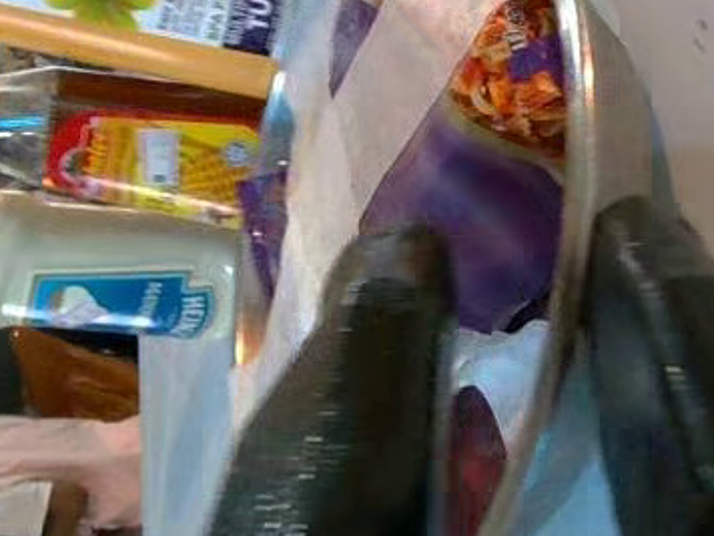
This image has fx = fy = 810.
**Which is nearest the camera out of the point at x=125, y=163 and the point at x=139, y=296? Use a full sentence.**
Comparing the point at x=125, y=163 and the point at x=139, y=296, the smaller distance from the camera belongs to the point at x=125, y=163.

**distance from camera to the point at x=289, y=37 (cm)? No need to be exact. Use a full sentence.**
Seen from the camera, the point at x=289, y=37 lies at a depth of 23 centimetres.

**Please tell me the depth of the point at x=396, y=209 as seen from the camera. Answer in cm. No need to be exact. Use a full sentence.**
From the viewpoint of this photo, the point at x=396, y=209 is 15 centimetres away.

